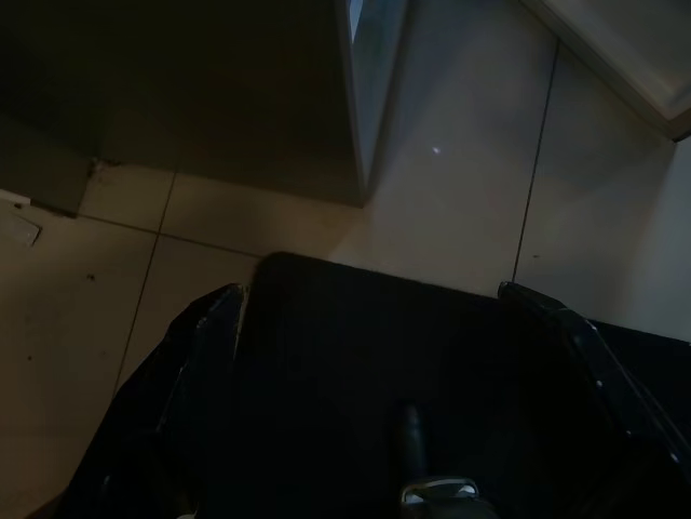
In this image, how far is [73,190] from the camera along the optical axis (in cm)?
77.4

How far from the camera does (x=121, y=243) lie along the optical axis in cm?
78.1

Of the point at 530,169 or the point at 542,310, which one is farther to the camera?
the point at 530,169

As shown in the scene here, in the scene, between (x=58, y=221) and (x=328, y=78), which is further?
(x=58, y=221)

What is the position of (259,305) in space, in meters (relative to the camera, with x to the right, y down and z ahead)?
(-0.143, 0.075, 0.726)

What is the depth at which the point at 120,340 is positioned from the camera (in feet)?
2.485

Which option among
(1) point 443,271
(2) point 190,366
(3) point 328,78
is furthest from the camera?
(1) point 443,271

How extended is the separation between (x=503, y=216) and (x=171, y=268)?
575 mm

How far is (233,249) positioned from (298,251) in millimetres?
117

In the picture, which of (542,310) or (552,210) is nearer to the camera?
(542,310)

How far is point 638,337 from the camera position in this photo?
0.652m

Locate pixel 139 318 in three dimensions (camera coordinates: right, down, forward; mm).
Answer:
(-361, 102, 757)

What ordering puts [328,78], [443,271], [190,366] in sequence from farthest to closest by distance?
[443,271] > [328,78] > [190,366]

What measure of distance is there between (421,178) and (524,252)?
0.203 meters

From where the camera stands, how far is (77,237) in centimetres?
79.2

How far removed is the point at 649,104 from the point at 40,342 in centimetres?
110.2

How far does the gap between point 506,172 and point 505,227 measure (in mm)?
93

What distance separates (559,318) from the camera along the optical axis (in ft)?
0.279

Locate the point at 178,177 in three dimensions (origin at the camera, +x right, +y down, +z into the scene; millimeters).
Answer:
(-303, -151, 787)

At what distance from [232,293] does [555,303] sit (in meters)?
0.072

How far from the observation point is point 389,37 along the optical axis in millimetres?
652

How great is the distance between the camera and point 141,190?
2.595 feet

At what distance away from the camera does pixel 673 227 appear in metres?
0.675
